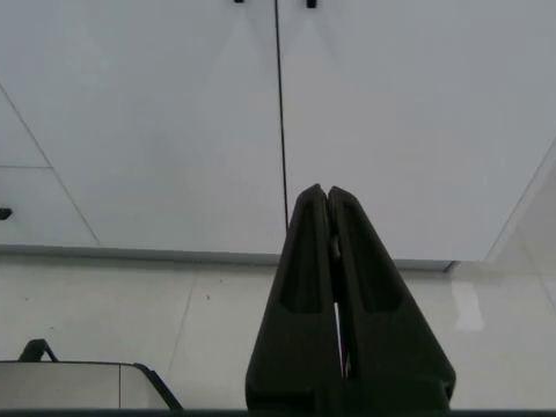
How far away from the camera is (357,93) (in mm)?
480

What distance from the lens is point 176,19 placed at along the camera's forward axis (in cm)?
43.2

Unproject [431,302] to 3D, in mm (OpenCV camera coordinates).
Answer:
(327, 201, 781)

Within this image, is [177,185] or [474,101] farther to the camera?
[177,185]

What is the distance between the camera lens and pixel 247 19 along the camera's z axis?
42.7 centimetres

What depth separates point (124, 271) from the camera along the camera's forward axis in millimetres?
858

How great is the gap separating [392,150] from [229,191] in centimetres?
27.7

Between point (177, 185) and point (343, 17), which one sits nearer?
point (343, 17)

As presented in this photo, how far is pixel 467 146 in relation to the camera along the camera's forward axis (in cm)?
52.7

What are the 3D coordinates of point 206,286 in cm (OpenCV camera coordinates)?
(-15.1, 16.9, 82.6)

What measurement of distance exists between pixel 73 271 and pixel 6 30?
0.549 metres

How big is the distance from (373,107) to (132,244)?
55.5 centimetres

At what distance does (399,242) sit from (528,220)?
449 millimetres

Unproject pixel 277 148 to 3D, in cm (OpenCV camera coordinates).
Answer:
(0.1, -8.9, 56.5)

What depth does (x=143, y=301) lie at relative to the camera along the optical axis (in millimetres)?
811

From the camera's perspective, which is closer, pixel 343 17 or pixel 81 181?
pixel 343 17

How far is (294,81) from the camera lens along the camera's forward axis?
0.476 meters

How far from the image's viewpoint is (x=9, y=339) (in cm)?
77.5

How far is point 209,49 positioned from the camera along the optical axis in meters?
0.458

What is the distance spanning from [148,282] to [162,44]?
54.1 centimetres

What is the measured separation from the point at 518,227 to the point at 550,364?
33.3 cm
